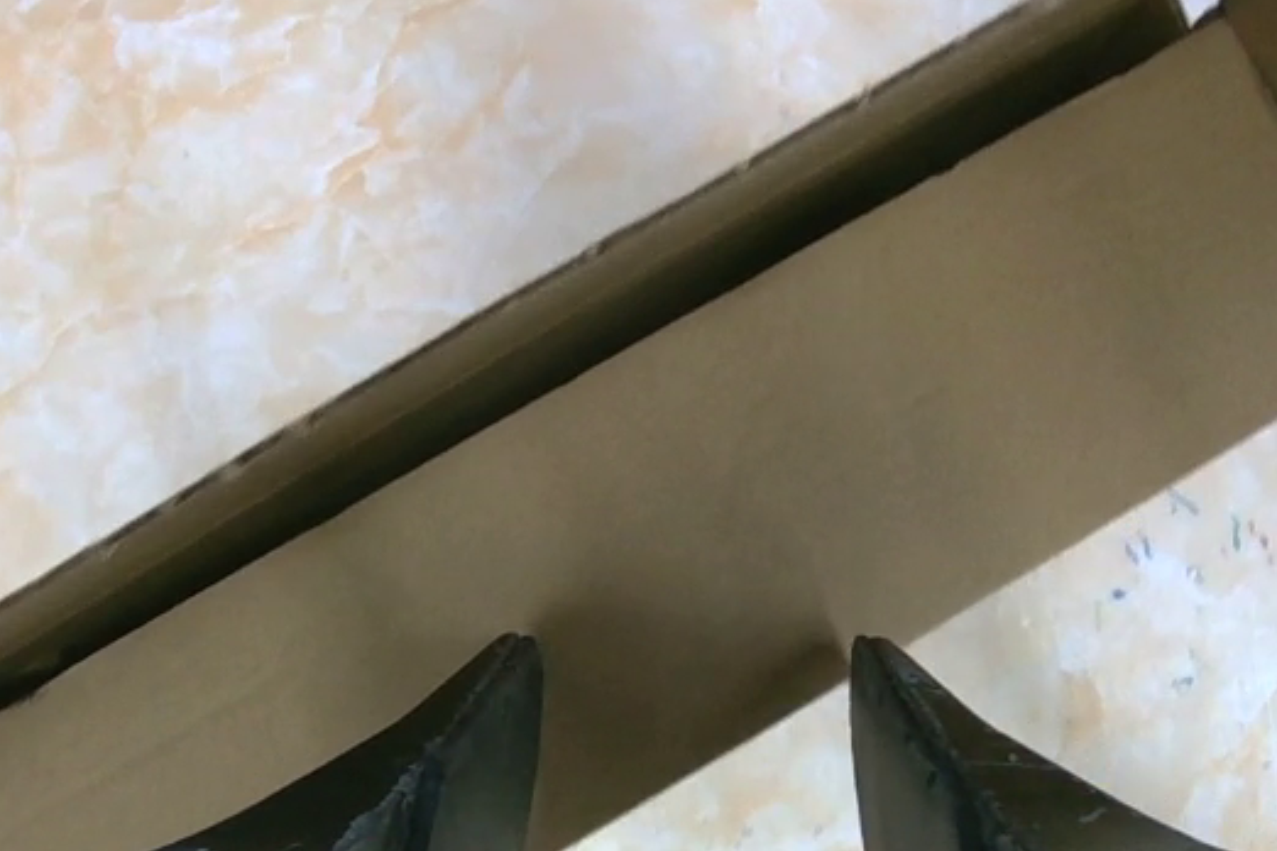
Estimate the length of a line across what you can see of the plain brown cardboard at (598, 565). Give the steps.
Actual size: about 5.9 cm
Opposite edges: (512, 416), (709, 757)
Size in the image = sqrt((709 - 512)^2 + (757 - 416)^2) = 394 px
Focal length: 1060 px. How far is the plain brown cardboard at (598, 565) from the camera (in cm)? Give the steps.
Depth = focal length * actual size / size in the image = 1060 * 5.9 / 394 = 15.9 cm
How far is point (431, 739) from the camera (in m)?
0.103
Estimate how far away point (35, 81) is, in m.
0.365
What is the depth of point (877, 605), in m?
0.159
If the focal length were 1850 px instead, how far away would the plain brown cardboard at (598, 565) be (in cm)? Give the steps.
Depth = focal length * actual size / size in the image = 1850 * 5.9 / 394 = 27.7 cm
